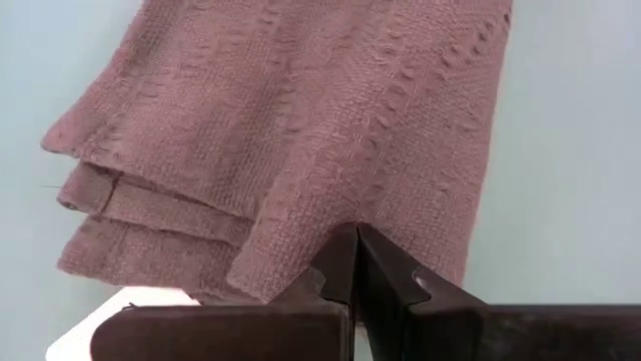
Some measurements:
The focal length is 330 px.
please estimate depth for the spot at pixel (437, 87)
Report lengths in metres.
0.12m.

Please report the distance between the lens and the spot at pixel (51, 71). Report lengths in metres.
0.18m.

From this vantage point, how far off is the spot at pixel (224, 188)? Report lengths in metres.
0.13m.

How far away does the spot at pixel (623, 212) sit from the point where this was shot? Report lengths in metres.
0.18m.

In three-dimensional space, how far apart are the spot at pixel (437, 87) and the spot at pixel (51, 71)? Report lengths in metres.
0.21m.

